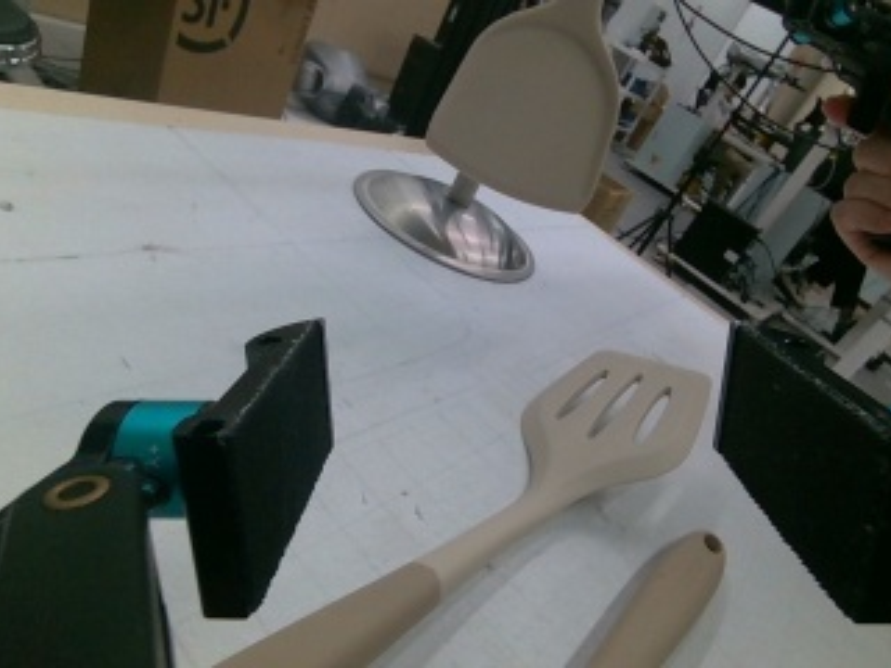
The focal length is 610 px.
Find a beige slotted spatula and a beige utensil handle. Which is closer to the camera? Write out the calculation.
Beige slotted spatula: pixel (613, 421), depth ≈ 28.1 cm
Beige utensil handle: pixel (666, 605), depth ≈ 21.5 cm
Depths: 21.5 < 28.1
Closer: beige utensil handle
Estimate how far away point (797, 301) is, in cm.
343.9
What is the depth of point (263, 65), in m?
1.794
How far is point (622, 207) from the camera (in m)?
2.362
